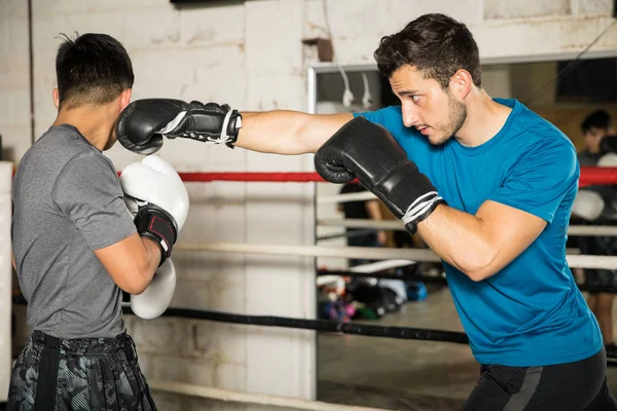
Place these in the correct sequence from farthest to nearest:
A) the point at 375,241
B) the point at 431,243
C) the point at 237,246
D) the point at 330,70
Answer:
the point at 375,241
the point at 330,70
the point at 237,246
the point at 431,243

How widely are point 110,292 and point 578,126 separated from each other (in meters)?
8.42

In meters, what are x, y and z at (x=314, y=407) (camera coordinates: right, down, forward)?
(0.02, 0.66, 2.21)

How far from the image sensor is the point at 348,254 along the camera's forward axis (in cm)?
217

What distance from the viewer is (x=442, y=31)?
147 cm

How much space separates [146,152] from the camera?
167 centimetres

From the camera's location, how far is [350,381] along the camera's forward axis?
382cm

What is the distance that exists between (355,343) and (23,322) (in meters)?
2.24

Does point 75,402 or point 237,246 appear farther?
point 237,246

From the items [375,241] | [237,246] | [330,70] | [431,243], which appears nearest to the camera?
[431,243]

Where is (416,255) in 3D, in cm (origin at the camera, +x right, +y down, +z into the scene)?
(33, 15, 207)

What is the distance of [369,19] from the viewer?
2.83 meters

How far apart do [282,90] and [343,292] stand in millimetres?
3074

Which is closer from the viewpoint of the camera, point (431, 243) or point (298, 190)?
point (431, 243)

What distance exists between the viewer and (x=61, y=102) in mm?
1546

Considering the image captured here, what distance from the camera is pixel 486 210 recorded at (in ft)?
4.58

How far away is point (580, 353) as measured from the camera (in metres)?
1.50

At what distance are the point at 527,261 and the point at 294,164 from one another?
1.63m

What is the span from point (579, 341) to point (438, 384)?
234 centimetres

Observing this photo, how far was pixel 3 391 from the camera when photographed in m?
2.59

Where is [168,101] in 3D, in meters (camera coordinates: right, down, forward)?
(-0.35, -0.26, 1.68)

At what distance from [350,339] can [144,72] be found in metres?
2.55

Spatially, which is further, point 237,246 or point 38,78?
point 38,78
